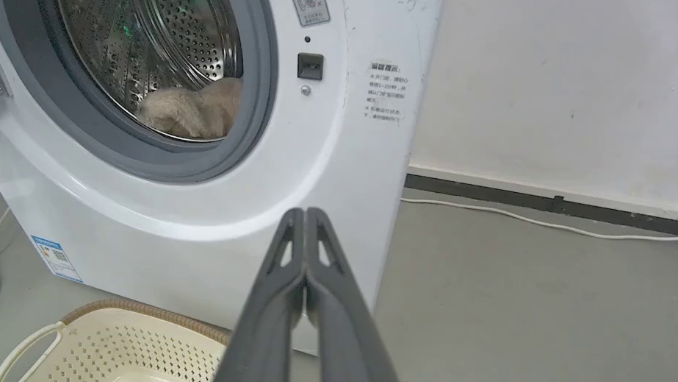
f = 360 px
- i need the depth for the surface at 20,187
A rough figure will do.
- It's about 48 centimeters away.
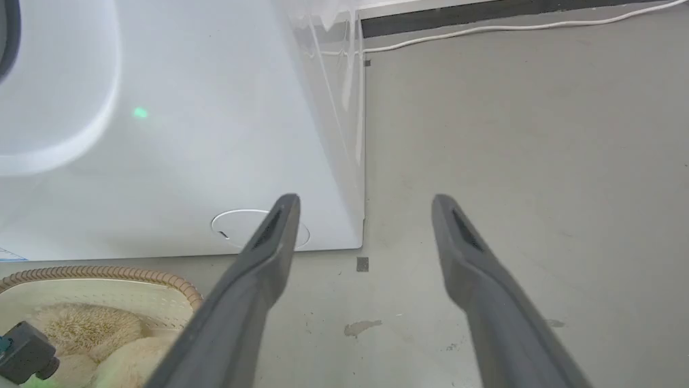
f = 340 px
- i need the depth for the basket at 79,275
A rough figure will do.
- It's about 34 centimeters away.
